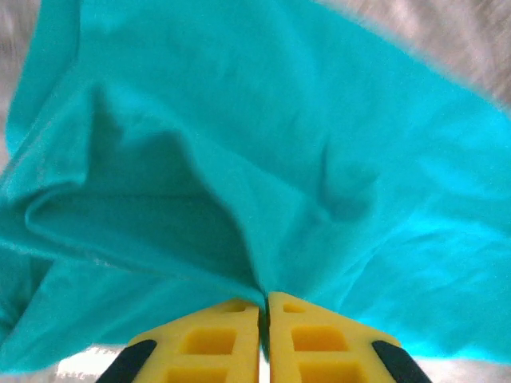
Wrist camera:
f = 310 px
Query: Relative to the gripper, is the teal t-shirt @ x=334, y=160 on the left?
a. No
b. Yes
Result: a. No
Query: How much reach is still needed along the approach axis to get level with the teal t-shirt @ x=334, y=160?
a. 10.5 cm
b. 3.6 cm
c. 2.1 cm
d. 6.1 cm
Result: a. 10.5 cm
